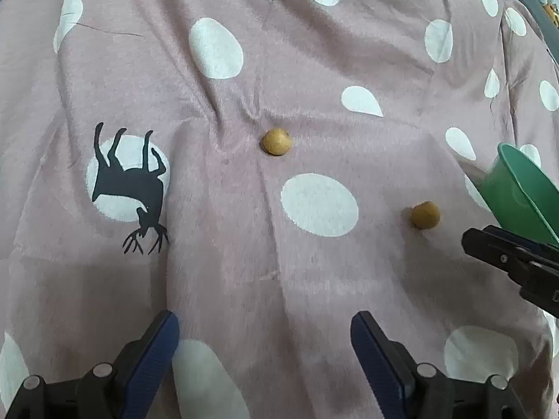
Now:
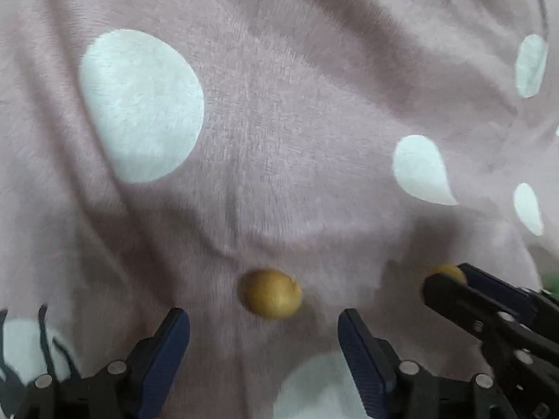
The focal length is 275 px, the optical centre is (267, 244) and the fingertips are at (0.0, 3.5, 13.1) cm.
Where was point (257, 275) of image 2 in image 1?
[269, 131]
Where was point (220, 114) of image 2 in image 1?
[250, 62]
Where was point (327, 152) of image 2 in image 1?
[302, 86]
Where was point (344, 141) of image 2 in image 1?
[312, 83]
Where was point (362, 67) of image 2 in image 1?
[320, 47]
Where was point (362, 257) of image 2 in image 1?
[325, 132]
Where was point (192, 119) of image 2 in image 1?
[238, 61]
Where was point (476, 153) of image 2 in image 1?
[404, 100]
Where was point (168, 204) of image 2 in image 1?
[229, 91]
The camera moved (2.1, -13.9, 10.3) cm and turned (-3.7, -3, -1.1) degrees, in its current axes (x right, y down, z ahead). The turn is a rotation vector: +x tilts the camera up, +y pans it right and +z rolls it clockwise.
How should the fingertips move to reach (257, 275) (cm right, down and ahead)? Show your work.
In image 1: (269, 131)
Lens distortion: too large to triangulate
Depth ≈ 13.7 cm
Right of the camera = (x − centre x) × depth ÷ focal length = (257 − 267) × 13.7 ÷ 275 = -0.5 cm
Down from the camera = (y − centre y) × depth ÷ focal length = (275 − 244) × 13.7 ÷ 275 = 1.5 cm
From the fingertips = (right, down, depth) − fingertips = (-0.5, 1.5, 13.7) − (0.0, 3.5, 13.1) = (-0.5, -2.0, 0.6) cm
Between the fingers? maybe
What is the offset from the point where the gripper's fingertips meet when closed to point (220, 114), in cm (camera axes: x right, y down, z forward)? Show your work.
In image 1: (250, 62)
Lens distortion: too large to triangulate
Depth ≈ 11.8 cm
Right of the camera ≈ -2.2 cm
Down from the camera ≈ -6.1 cm
From the fingertips = (right, down, depth) − fingertips = (-2.2, -6.1, 11.8) − (0.0, 3.5, 13.1) = (-2.2, -9.6, -1.3) cm
Between the fingers? no
